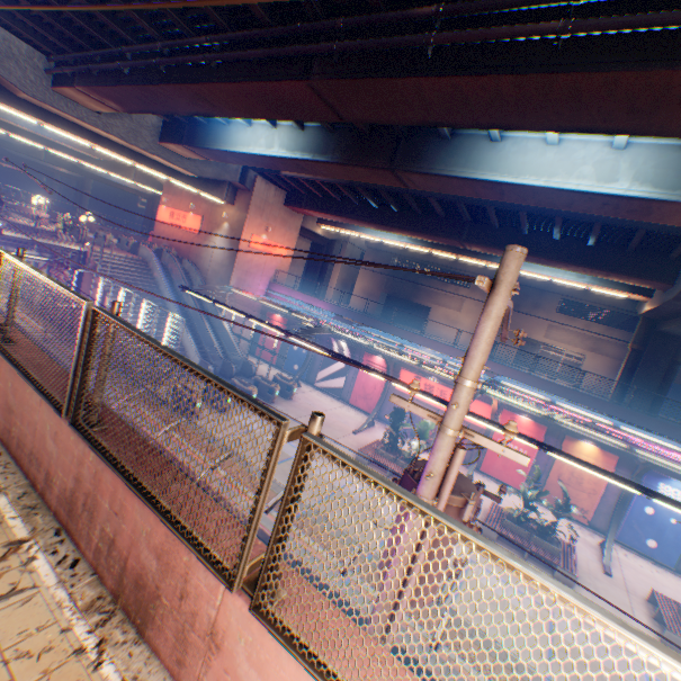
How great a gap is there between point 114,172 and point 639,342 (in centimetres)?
4716

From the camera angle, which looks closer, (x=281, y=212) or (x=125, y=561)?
(x=125, y=561)

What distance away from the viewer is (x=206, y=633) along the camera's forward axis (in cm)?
248

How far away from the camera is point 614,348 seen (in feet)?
120

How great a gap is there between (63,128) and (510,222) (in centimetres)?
2552

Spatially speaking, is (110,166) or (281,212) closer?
(281,212)

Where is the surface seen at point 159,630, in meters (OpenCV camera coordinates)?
(-1.37, 2.20, 2.76)

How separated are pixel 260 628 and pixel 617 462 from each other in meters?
23.9

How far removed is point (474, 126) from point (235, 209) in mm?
24409

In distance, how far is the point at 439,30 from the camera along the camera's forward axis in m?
7.62

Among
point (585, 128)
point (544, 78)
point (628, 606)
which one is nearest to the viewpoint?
point (544, 78)

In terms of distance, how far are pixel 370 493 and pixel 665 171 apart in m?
15.9

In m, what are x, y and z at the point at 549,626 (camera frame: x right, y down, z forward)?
(7.26, 9.88, 12.40)

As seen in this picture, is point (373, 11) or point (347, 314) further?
point (347, 314)

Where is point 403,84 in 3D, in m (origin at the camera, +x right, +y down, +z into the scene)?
(1.47, -5.91, 8.28)

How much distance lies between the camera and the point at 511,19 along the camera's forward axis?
688 cm

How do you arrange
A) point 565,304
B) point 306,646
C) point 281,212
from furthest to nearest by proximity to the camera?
point 565,304 → point 281,212 → point 306,646

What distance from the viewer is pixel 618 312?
3612 cm

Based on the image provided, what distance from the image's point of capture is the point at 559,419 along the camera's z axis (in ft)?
39.8

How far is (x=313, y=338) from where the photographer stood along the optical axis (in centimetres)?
2871

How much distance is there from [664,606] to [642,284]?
1519cm

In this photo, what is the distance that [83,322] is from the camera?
11.1 ft

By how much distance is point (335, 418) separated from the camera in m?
25.2
